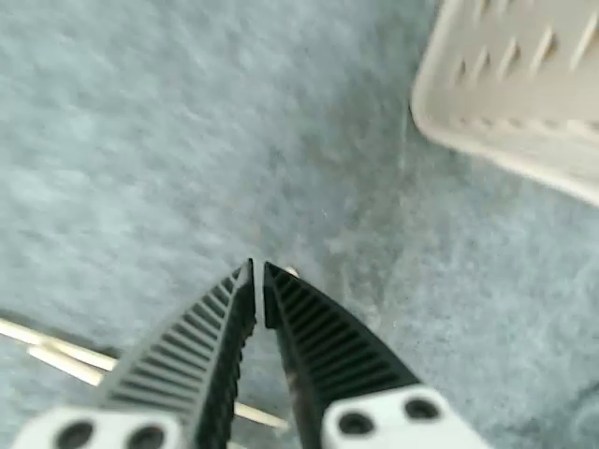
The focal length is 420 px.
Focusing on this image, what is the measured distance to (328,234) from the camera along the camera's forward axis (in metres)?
0.205

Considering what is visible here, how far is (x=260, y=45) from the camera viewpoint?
18.2 cm

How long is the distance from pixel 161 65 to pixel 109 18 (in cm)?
2.6

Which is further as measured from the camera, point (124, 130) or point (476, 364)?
point (476, 364)

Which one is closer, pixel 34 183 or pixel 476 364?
pixel 34 183

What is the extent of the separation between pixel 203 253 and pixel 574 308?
0.206 metres

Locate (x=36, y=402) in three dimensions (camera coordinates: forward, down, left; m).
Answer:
(0.197, 0.082, 0.122)

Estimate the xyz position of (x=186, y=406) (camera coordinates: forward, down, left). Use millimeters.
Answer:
(78, 33, 21)

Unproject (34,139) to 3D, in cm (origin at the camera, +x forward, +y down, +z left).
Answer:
(17.5, -3.6, 10.9)

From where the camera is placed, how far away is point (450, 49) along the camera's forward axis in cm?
19.3

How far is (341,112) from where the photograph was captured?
0.635ft

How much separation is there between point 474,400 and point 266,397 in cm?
11.8

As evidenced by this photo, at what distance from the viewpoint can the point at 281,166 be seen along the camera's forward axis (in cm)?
19.4

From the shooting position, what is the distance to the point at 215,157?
7.44 inches

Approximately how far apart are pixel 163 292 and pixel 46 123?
0.087m

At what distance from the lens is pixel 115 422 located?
0.231 feet

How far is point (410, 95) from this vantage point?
7.72 inches

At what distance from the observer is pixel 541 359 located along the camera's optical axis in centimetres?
24.1

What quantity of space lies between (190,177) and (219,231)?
2.8cm

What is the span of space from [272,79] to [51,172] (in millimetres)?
102

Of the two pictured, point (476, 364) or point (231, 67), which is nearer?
point (231, 67)
